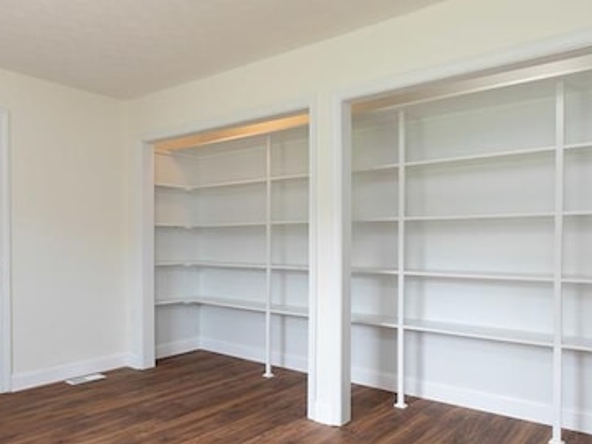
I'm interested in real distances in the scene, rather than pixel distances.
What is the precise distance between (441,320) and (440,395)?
0.57m

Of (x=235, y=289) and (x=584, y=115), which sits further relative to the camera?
(x=235, y=289)

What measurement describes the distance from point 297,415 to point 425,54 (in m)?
2.45

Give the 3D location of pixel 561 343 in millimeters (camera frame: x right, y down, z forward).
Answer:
(1592, 730, 2805)

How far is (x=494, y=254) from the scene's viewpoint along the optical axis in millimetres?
3381

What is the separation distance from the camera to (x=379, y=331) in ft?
12.8

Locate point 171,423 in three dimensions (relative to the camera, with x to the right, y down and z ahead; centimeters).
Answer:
(-83, 135, 311)

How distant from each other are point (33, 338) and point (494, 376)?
3.63 m

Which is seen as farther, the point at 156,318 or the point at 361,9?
the point at 156,318

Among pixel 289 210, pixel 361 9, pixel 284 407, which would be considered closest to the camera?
pixel 361 9

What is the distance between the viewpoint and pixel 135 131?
14.7ft

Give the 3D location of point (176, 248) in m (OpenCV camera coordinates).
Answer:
(-1.30, 0.29, 5.17)

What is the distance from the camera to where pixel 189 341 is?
5.16 m

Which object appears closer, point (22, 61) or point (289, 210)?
point (22, 61)

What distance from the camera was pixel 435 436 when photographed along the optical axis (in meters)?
2.89

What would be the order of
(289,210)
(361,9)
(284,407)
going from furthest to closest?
1. (289,210)
2. (284,407)
3. (361,9)

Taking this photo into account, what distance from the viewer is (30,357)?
153 inches

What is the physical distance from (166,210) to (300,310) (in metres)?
1.87

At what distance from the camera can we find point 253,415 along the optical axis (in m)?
3.26

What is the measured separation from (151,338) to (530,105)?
146 inches

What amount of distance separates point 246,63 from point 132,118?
1.54 meters

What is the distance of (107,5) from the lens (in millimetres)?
2697

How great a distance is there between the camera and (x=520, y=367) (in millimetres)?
3214
